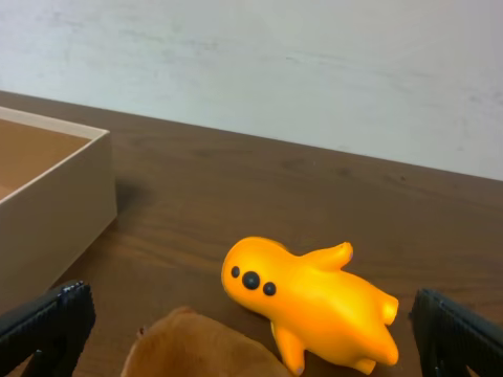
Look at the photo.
To line up with the gripper, the orange toy seen at (330, 312) should be shifted sideways, as seen in the image, to the left.
To reach the brown soft toy seen at (188, 346), the orange toy seen at (330, 312) would have to move horizontally in the image, toward the left.
